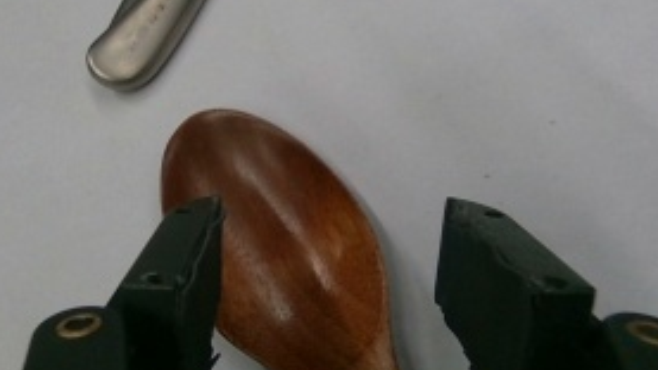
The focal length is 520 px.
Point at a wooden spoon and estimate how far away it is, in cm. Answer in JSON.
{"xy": [288, 257], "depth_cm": 10.9}
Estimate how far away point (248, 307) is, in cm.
10.8
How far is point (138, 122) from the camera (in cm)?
14.5
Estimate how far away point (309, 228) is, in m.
0.111
